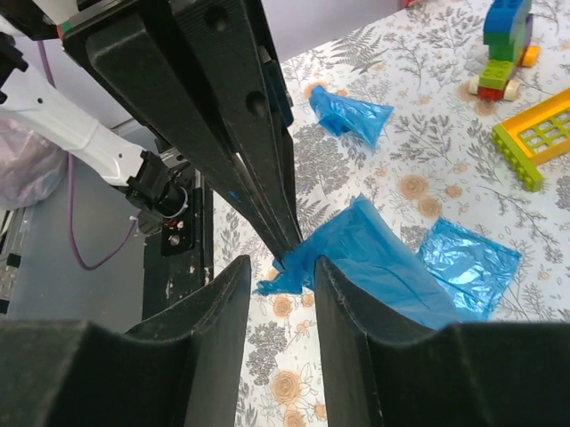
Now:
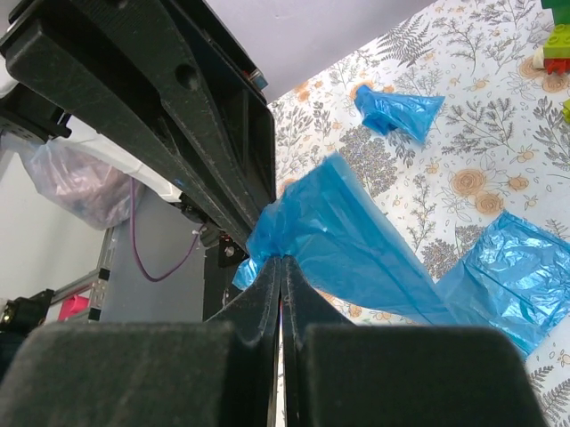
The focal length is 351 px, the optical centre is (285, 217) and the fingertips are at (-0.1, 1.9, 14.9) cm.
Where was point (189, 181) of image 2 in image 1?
[242, 195]
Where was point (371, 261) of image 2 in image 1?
[387, 273]
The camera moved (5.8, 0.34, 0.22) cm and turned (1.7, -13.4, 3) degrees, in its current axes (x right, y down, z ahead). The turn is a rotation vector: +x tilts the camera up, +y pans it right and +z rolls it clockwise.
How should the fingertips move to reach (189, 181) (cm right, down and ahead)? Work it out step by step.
Match in image 1: (242, 195)
Lens distortion: small
Without the rotation = (242, 195) rotated by (-1.7, 13.4, -3) degrees = (324, 206)
Shift in x = 324 - 189 = 135 px
Pixels from centre = 324 - 285 = 39 px
Depth = (focal length * move right - pixels from centre * move ahead) / shift = (351 * 5.8 - 39 * 0.22) / 135 = (2035.8 - 8.58) / 135 = 2027.22 / 135 = 15.0 cm
Right of the camera = (x - centre x) * depth / focal length = (189 - 285) * 15.0 / 351 = -4.1 cm
Down from the camera = (y - centre y) * depth / focal length = (181 - 217) * 15.0 / 351 = -1.5 cm
Offset = (right, down, depth) - fingertips = (-4.1, -1.5, 15.0) - (-0.1, 1.9, 14.9) = (-4.0, -3.4, 0.1) cm
Would the fingertips close on that exact spot? no
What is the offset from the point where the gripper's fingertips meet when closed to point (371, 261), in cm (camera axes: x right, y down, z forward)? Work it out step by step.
Match in image 1: (387, 273)
Lens distortion: small
Without the rotation = (387, 273) rotated by (-1.7, 13.4, -3) degrees = (489, 282)
Shift in x = 489 - 371 = 118 px
Pixels from centre = 489 - 285 = 204 px
Depth = (focal length * move right - pixels from centre * move ahead) / shift = (351 * 5.8 - 204 * 0.22) / 118 = (2035.8 - 44.88) / 118 = 1990.92 / 118 = 16.9 cm
Right of the camera = (x - centre x) * depth / focal length = (371 - 285) * 16.9 / 351 = 4.1 cm
Down from the camera = (y - centre y) * depth / focal length = (261 - 217) * 16.9 / 351 = 2.1 cm
Offset = (right, down, depth) - fingertips = (4.1, 2.1, 16.9) - (-0.1, 1.9, 14.9) = (4.2, 0.2, 2.0) cm
Would the fingertips close on that exact spot? maybe
